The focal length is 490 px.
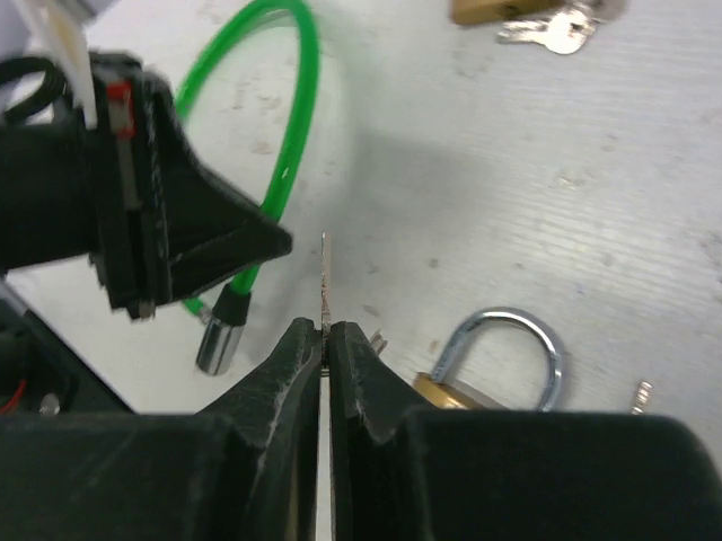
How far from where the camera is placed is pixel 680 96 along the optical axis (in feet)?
0.699

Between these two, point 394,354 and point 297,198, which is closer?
point 394,354

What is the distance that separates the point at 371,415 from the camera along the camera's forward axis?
77 mm

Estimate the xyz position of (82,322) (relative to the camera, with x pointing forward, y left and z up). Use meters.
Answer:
(0.435, 0.256, -0.048)

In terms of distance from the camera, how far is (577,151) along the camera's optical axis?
0.762 feet

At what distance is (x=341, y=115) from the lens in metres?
0.308

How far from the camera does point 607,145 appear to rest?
0.226 metres

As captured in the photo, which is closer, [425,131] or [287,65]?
[425,131]

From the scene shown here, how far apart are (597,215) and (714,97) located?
64mm

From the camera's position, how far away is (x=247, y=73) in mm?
360

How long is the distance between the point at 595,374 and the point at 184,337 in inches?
10.74

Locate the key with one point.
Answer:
(324, 271)

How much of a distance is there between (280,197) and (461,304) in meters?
0.112

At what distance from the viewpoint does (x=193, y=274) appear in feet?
0.757

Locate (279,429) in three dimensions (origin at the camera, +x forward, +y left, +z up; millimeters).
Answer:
(69, 12, -23)

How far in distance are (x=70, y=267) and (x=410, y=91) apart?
37.1cm

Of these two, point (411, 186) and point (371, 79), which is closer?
point (411, 186)

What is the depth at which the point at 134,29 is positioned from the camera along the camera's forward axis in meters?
0.453
